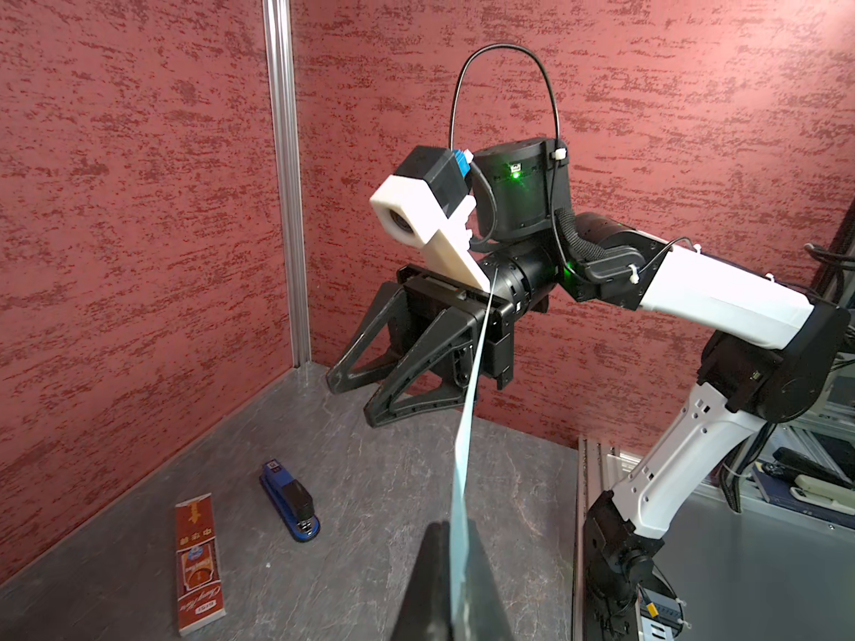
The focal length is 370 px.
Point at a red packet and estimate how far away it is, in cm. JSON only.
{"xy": [199, 591], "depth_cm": 48.4}
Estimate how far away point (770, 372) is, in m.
0.362
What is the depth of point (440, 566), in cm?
7.6
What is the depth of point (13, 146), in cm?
42.0
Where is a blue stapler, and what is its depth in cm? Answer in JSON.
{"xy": [291, 499], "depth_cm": 57.6}
